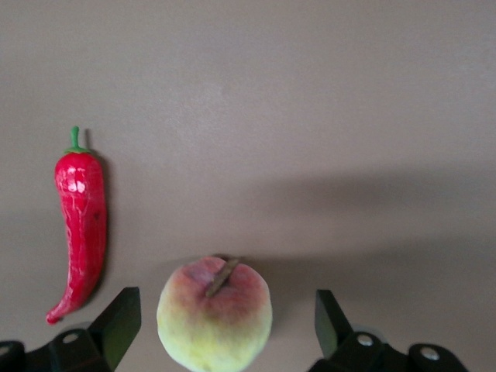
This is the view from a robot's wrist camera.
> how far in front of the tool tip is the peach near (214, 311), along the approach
2.0 cm
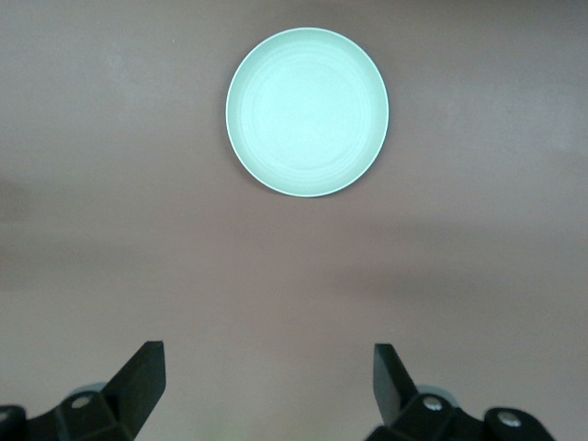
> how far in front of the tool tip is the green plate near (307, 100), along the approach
36.5 cm
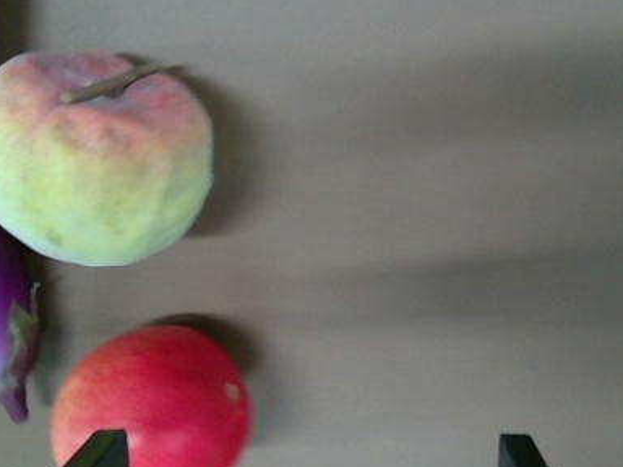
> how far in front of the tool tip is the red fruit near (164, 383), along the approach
8.0 cm
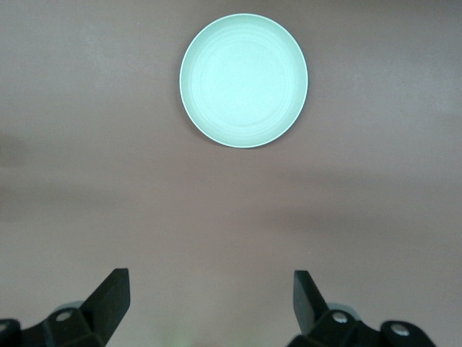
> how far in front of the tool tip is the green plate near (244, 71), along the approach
36.5 cm
